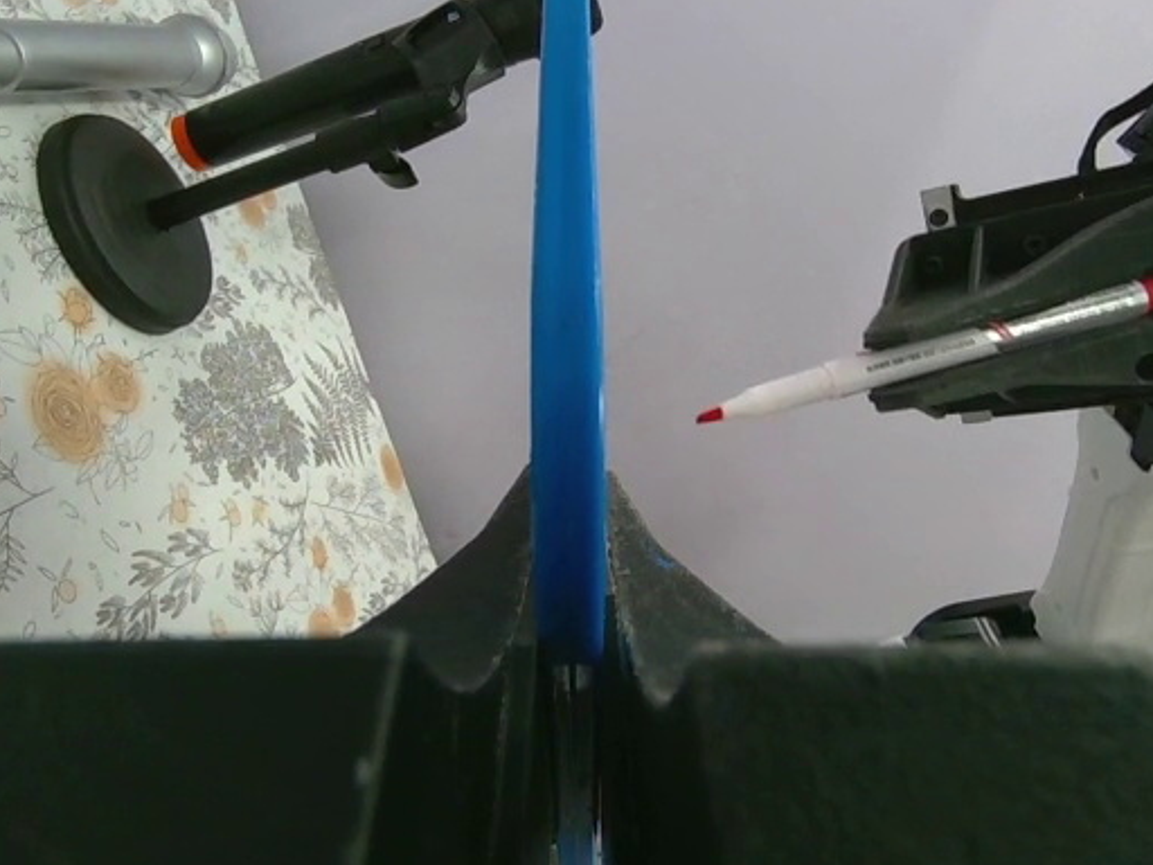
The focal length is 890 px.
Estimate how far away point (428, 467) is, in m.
0.805
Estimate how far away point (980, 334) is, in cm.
22.9
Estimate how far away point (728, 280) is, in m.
0.764
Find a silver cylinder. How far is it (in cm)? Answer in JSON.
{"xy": [183, 55], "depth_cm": 50.7}
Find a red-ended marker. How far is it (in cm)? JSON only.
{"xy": [854, 375], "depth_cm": 22.7}
